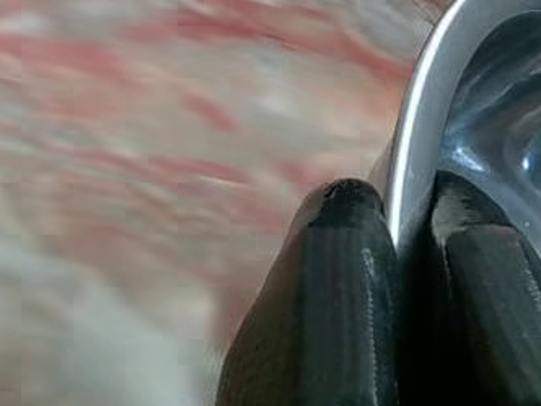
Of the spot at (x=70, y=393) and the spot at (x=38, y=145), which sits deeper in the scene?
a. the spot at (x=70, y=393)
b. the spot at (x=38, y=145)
b
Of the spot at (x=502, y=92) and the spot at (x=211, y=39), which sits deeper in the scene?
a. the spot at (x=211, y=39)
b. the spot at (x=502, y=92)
a
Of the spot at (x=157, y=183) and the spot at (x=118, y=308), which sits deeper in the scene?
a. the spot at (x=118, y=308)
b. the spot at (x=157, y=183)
b
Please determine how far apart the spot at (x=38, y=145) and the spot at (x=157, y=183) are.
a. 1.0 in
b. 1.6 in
b
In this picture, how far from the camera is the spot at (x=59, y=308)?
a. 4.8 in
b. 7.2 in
b
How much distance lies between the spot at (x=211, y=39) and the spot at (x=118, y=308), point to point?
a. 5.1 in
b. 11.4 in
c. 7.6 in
c
